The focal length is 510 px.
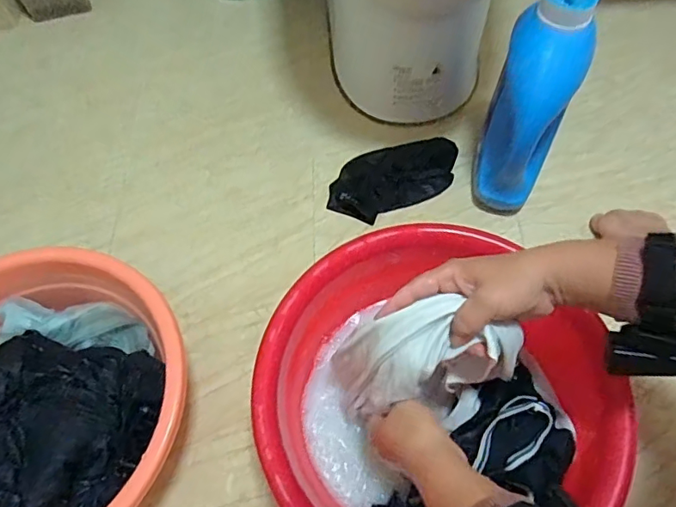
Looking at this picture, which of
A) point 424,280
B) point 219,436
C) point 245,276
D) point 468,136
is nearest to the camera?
point 424,280

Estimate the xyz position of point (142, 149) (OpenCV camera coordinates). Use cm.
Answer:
(-31.5, -16.7, 82.5)

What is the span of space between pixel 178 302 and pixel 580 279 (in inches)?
19.59

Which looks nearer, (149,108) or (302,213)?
(302,213)

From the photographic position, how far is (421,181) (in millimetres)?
765

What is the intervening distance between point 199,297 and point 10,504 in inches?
11.85

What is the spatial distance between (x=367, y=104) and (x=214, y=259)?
34.1 cm

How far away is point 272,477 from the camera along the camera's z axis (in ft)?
1.561

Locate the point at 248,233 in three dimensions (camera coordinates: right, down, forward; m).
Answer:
(-0.129, -0.029, 0.743)

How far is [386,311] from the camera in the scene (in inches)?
18.52

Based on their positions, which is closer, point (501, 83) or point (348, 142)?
point (501, 83)

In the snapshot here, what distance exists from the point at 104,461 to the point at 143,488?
0.047 meters

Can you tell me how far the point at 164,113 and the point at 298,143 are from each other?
0.790 feet

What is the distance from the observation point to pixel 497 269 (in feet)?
1.427

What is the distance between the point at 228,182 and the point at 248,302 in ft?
0.671

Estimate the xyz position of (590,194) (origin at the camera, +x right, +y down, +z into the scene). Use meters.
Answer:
(0.374, -0.087, 0.759)

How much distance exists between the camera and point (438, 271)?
1.506ft

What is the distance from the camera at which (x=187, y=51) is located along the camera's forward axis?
35.08 inches

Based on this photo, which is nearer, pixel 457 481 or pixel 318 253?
pixel 457 481

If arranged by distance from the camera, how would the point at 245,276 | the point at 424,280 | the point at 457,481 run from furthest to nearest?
the point at 245,276
the point at 424,280
the point at 457,481

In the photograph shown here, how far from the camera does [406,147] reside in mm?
781

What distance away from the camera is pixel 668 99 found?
0.832 meters

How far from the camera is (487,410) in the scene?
0.561 m
